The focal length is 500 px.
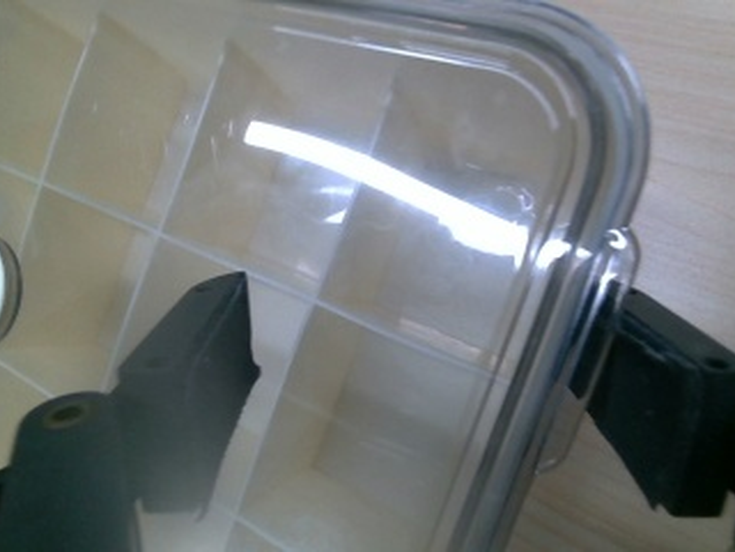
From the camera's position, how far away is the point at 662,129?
0.496 ft

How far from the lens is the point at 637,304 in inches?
3.28

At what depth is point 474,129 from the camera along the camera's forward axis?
0.147 m

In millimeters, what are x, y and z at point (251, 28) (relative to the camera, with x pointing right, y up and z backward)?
(-33, 70, -139)

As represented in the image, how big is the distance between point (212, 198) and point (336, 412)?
0.282 ft

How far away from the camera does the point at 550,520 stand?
154 mm

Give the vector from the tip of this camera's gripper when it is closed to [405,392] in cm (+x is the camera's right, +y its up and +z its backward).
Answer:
(0.5, -3.3, -5.8)

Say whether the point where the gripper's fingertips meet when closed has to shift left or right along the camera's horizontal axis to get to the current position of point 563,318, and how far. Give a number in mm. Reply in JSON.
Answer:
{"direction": "right", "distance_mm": 26}

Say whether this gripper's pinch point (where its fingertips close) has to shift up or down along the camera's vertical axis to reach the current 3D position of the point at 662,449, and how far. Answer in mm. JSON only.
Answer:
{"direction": "down", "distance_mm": 19}

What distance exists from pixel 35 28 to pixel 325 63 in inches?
5.49

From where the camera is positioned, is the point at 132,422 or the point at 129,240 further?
the point at 129,240

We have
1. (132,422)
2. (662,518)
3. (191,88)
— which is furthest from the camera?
(191,88)

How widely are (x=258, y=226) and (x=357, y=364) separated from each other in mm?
66

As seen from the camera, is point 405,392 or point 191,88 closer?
point 405,392

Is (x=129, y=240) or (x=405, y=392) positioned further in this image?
(x=129, y=240)

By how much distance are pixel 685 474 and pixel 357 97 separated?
0.425ft

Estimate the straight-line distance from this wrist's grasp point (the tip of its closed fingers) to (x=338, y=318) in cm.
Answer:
6.5

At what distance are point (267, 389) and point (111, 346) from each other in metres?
0.078

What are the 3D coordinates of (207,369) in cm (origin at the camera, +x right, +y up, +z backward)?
(-2.4, -1.4, -7.6)

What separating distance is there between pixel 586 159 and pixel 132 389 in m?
0.081

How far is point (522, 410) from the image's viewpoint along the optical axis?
87 millimetres

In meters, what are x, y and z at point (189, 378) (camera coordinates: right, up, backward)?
(-0.025, -0.014, -0.069)

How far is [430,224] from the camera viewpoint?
0.171m

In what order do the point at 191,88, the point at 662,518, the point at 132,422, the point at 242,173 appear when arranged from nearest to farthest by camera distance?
the point at 132,422 < the point at 662,518 < the point at 242,173 < the point at 191,88

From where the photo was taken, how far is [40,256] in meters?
0.182

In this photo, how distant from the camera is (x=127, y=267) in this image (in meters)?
0.216

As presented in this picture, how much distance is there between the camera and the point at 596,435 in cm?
15.2
